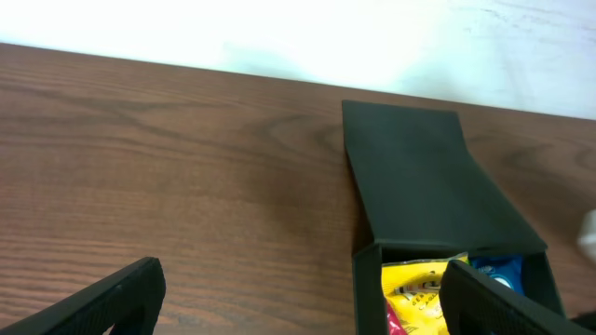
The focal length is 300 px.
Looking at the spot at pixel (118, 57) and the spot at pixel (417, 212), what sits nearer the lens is the spot at pixel (417, 212).
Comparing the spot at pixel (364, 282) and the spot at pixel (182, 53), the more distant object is the spot at pixel (182, 53).
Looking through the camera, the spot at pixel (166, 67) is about 46.2 cm away.
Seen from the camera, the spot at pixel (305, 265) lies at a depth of 36.5 cm.
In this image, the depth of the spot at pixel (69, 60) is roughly 44.3 cm.
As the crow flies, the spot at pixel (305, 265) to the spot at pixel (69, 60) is 45.2 cm.
